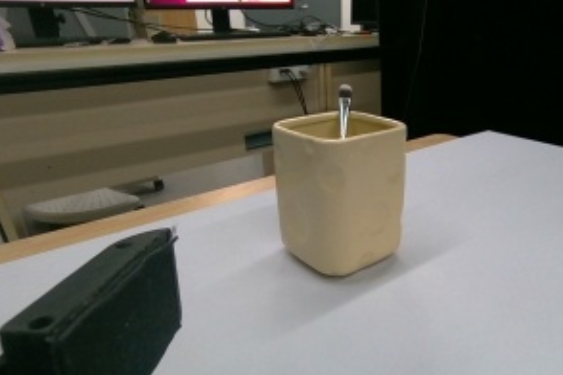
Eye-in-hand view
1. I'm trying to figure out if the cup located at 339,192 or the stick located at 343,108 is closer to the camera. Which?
the cup
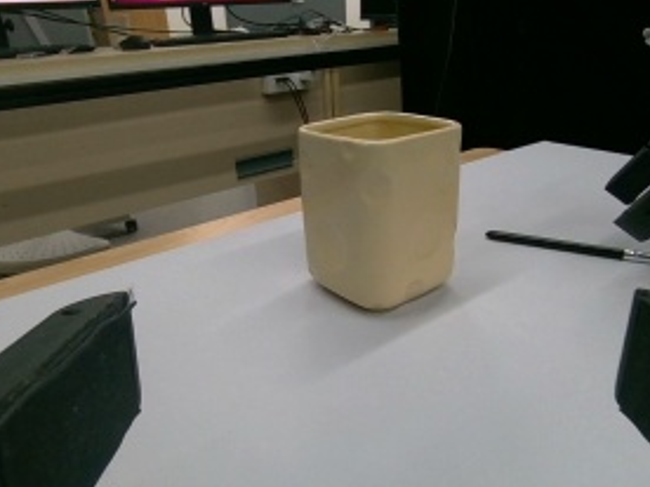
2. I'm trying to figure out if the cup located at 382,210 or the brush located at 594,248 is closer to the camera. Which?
the cup
